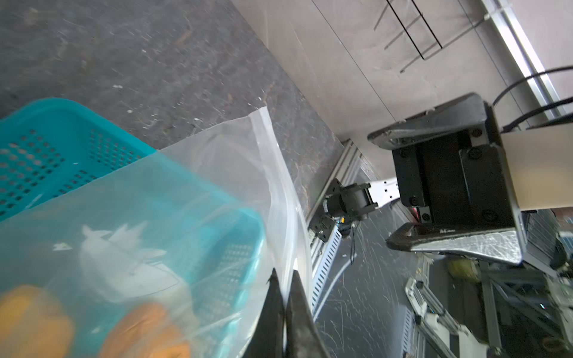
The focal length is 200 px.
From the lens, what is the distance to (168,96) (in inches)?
17.53

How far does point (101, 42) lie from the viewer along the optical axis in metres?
0.40

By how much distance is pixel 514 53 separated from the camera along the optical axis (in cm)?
43.9

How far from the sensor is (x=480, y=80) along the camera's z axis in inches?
20.96

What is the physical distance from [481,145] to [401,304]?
73.2 cm

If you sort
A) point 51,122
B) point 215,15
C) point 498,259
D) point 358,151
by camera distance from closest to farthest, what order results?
point 498,259 → point 51,122 → point 215,15 → point 358,151

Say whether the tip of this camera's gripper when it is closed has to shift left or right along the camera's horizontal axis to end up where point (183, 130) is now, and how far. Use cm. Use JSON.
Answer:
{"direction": "left", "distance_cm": 22.5}

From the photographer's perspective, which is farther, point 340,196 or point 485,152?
point 340,196

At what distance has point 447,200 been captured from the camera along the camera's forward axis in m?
0.15

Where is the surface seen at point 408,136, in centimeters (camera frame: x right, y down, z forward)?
(8.1, -2.2, 13.3)

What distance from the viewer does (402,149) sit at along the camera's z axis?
6.82 inches

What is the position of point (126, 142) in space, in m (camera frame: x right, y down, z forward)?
(-0.226, -0.038, 0.283)

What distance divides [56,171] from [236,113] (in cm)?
34.8

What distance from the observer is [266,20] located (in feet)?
2.30

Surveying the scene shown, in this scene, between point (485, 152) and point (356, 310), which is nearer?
point (485, 152)

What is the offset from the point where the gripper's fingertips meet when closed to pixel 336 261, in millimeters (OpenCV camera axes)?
(144, 188, 472)

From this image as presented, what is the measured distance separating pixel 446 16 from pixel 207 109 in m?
0.63

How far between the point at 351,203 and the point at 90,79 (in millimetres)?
591

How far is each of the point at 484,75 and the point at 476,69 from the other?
0.03 m

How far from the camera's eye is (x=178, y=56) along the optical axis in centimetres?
49.2

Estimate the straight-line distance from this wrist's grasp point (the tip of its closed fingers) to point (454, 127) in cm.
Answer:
13.4

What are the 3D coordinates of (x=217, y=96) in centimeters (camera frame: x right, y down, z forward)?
(-17.7, -18.0, 51.9)

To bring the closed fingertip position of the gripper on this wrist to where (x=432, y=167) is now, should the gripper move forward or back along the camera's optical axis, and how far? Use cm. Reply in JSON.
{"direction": "forward", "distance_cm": 6.7}

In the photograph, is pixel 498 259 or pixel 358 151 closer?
pixel 498 259

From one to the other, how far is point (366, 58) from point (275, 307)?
28.47 inches

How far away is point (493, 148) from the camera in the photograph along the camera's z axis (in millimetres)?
129

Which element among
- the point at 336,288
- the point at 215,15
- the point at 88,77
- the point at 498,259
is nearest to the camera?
the point at 498,259
